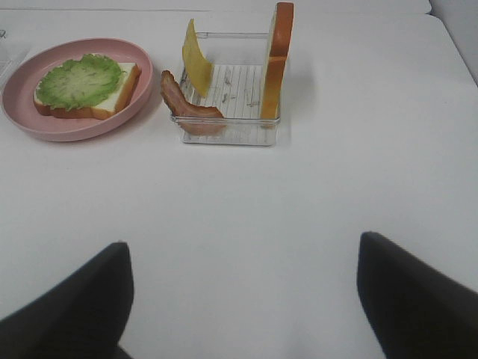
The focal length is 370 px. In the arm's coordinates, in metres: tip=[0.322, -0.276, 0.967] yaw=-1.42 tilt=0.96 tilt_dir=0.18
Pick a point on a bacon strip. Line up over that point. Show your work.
Bacon strip: at (183, 108)
Going straight down, the gripper lands: below the image
Offset right in the image ≈ -0.068 m
Offset up in the image ≈ 0.269 m
Image right, in the arm's axes = (cos(yaw), sin(yaw)) = (cos(-1.42), sin(-1.42)) = (0.150, -0.989)
Image up, in the arm's axes = (-sin(yaw), cos(yaw)) = (0.989, 0.150)
Move = offset right × image right + offset up × image up = -0.068 × (0.150, -0.989) + 0.269 × (0.989, 0.150) = (0.256, 0.108) m
Goal = tip + move = (0.322, -0.276) + (0.256, 0.108) = (0.578, -0.168) m
Distance to move = √(0.256² + 0.108²) = 0.278 m
Already lined up (within 0.02 m)? 0.278 ≥ 0.02, so no
